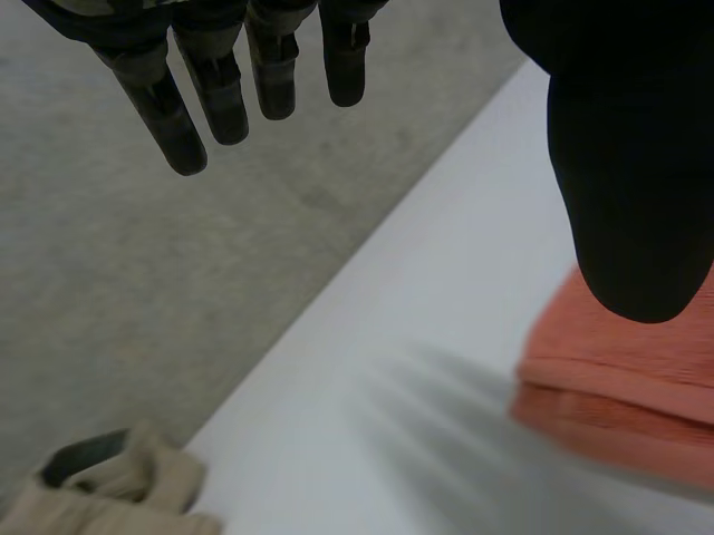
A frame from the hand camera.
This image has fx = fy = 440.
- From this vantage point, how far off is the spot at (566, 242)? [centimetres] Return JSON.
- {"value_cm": 33.7}
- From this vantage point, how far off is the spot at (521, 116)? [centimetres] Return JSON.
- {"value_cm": 60.6}
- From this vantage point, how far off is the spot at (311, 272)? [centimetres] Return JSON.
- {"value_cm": 68.2}
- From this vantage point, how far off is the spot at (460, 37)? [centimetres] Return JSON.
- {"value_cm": 75.3}
